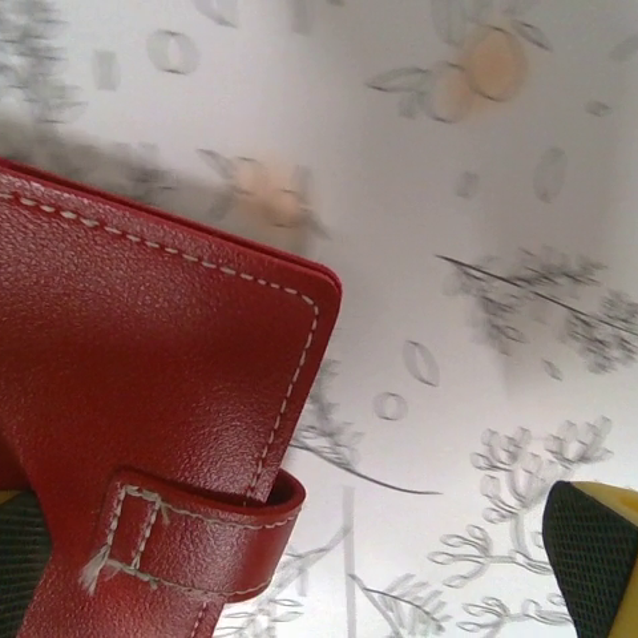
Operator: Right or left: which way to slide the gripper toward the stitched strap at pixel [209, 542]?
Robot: left
